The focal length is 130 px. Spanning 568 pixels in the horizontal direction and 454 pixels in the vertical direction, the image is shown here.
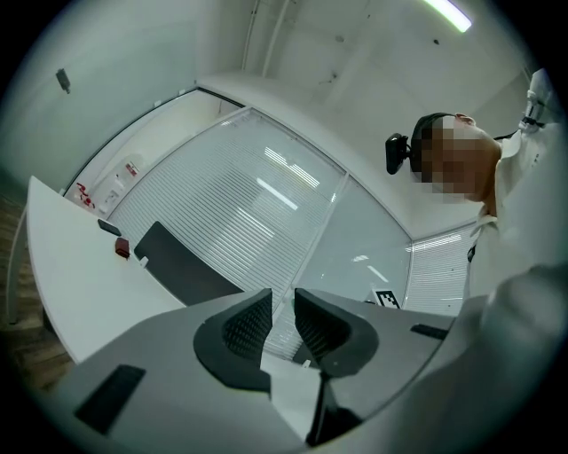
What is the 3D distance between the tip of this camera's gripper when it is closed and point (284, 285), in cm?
72.8

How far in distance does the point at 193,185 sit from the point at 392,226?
1.915 m

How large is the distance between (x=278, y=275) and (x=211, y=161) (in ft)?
3.011

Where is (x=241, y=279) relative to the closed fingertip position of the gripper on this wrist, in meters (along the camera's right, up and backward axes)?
(-0.243, -0.256, -0.594)

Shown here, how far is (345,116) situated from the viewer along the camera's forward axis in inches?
58.68

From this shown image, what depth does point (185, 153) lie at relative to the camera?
2.664 feet

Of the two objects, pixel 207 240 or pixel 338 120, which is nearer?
pixel 207 240

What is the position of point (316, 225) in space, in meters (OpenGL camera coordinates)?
(0.239, -0.006, -0.964)

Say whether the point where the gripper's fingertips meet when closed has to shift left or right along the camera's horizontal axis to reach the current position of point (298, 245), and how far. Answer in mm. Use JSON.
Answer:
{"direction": "right", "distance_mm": 90}

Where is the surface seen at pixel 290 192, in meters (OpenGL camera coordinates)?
(0.052, 0.239, -0.983)

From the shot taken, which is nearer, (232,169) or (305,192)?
(232,169)

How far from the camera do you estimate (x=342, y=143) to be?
1.403m

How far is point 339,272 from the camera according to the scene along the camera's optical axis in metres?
0.900

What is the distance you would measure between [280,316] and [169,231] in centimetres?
82.3

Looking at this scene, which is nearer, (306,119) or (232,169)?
(232,169)

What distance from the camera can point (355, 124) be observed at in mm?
1484

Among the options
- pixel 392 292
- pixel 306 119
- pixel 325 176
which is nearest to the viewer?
pixel 392 292

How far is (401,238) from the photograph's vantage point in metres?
1.275

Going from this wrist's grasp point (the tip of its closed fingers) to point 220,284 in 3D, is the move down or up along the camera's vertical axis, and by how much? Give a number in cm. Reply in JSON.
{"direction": "down", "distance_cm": 26.5}

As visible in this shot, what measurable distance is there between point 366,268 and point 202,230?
124.5 centimetres

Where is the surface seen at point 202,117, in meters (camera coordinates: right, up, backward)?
(-0.929, 1.236, -1.156)

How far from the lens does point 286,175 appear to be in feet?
3.356

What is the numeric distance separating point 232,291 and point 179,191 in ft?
2.303

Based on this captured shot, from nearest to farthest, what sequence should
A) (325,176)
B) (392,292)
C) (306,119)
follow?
(392,292) < (325,176) < (306,119)

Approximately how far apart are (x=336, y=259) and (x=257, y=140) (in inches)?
46.35

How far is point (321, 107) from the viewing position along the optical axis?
5.022ft

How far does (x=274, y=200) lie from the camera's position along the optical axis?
920 mm
